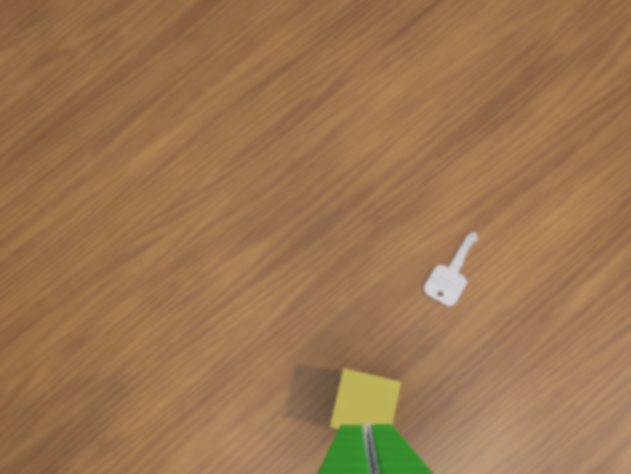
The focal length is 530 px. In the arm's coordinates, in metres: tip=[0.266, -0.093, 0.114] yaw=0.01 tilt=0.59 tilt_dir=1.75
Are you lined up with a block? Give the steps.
Block: at (364, 400)
Going straight down, the gripper lands at: (368, 418)
Error right in the picture ≈ -0.002 m
Error up in the picture ≈ 0.010 m
Picture right, in the arm's axes = (cos(yaw), sin(yaw)) = (cos(0.01), sin(0.01)) = (1.000, 0.010)
Picture up, in the arm's axes = (-sin(yaw), cos(yaw)) = (-0.010, 1.000)
Move = error right × picture right + error up × picture up = -0.002 × (1.000, 0.010) + 0.010 × (-0.010, 1.000) = (-0.002, 0.010) m
New position = tip + move = (0.266, -0.093) + (-0.002, 0.010) = (0.264, -0.083) m
Distance to move = √((-0.002)² + 0.010²) = 0.010 m
Lined up (within 0.02 m)? 0.010 < 0.02, so yes
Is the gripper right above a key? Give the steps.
Key: at (449, 276)
Going straight down, the gripper lands at: (368, 418)
Error right in the picture ≈ 0.048 m
Error up in the picture ≈ 0.079 m
Picture right, in the arm's axes = (cos(yaw), sin(yaw)) = (cos(0.01), sin(0.01)) = (1.000, 0.010)
Picture up, in the arm's axes = (-sin(yaw), cos(yaw)) = (-0.010, 1.000)
Move = error right × picture right + error up × picture up = 0.048 × (1.000, 0.010) + 0.079 × (-0.010, 1.000) = (0.047, 0.079) m
New position = tip + move = (0.266, -0.093) + (0.047, 0.079) = (0.313, -0.014) m
Distance to move = √(0.047² + 0.079²) = 0.092 m
Lined up (within 0.02 m)? 0.092 ≥ 0.02, so no
